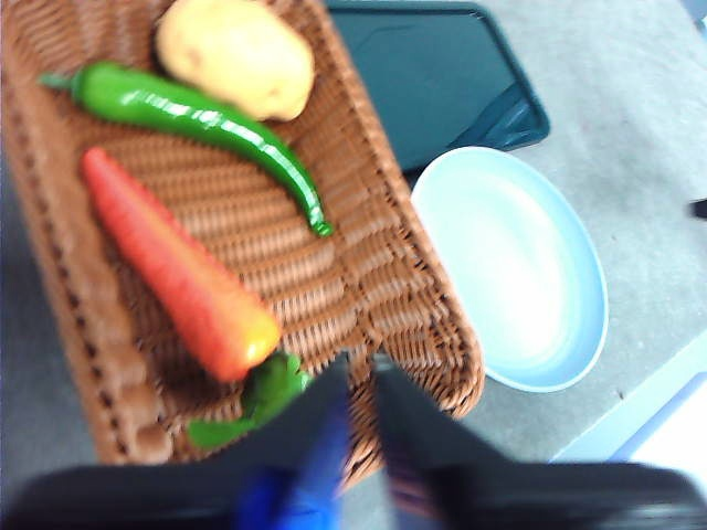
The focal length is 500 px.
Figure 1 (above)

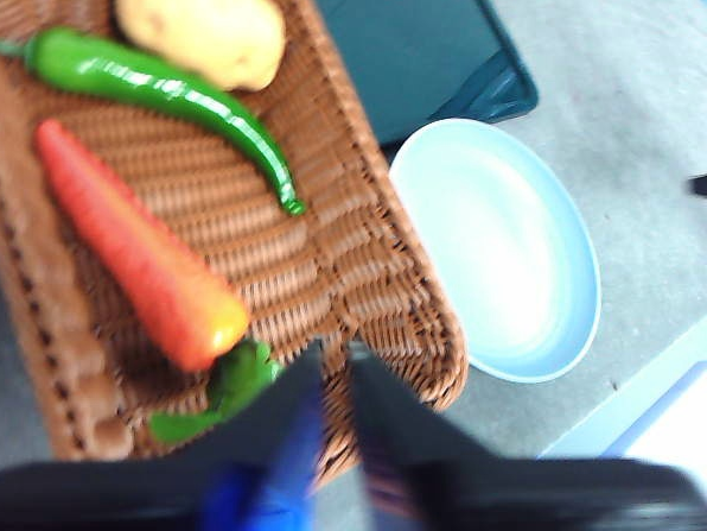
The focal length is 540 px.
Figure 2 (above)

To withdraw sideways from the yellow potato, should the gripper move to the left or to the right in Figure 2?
right
